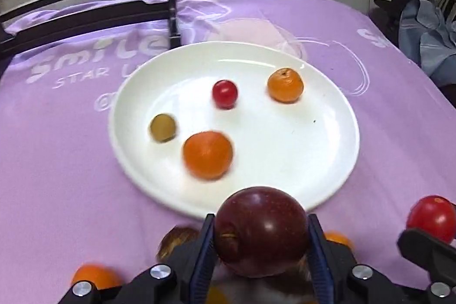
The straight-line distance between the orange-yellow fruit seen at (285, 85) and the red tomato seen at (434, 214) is 9.1 inches.
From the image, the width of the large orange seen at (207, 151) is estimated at 1.6 inches.
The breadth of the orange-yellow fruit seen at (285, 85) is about 1.7 inches.
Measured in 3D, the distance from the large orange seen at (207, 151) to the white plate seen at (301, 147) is 4.3 inches.
